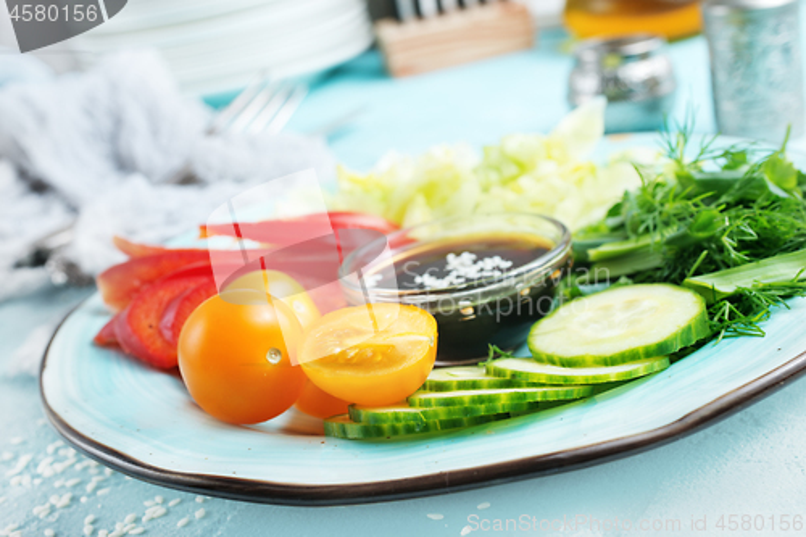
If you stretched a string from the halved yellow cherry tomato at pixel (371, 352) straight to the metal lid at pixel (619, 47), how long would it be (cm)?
25.4 centimeters
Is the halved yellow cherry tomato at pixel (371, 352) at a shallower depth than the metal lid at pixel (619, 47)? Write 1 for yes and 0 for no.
1
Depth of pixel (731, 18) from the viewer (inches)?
15.9 inches
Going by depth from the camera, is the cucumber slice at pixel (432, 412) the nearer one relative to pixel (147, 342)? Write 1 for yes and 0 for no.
1
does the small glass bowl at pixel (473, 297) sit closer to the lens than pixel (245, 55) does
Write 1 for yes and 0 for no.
1
